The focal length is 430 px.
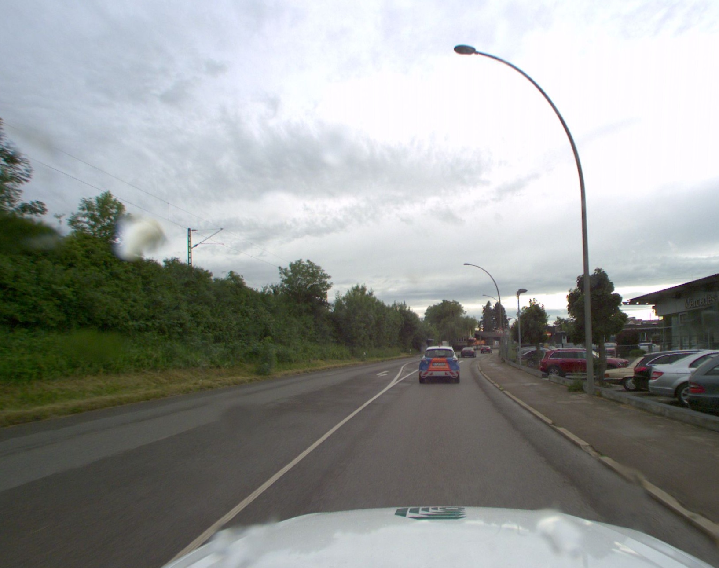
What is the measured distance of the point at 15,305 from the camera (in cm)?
1335

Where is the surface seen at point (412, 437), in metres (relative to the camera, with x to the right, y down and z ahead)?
(0.89, 2.51, 6.80)

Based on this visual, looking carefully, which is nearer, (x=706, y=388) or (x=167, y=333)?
(x=706, y=388)

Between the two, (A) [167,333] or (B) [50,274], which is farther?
(A) [167,333]

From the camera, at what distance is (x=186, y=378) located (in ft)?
56.8

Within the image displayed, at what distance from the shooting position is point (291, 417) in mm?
8912

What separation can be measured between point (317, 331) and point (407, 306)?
3919cm

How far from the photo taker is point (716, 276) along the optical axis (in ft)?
67.7

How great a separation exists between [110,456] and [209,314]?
17.5 m

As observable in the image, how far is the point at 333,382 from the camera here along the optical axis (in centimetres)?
1776

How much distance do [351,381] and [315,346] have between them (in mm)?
17572

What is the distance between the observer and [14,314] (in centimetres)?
1341

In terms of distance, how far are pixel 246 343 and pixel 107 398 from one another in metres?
13.1

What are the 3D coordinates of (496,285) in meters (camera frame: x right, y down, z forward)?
(14.01, 0.13, 41.89)

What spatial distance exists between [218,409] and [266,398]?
6.72ft

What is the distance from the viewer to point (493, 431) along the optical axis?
6.94 meters

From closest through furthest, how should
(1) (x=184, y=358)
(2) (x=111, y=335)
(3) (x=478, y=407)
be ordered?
(3) (x=478, y=407), (2) (x=111, y=335), (1) (x=184, y=358)

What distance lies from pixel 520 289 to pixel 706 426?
67.9 ft

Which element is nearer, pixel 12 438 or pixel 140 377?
pixel 12 438

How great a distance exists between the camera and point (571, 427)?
263 inches

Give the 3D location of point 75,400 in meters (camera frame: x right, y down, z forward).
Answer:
(-7.13, 3.02, 11.88)

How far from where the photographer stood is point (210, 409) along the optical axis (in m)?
10.7

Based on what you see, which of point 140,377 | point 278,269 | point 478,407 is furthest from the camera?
point 278,269
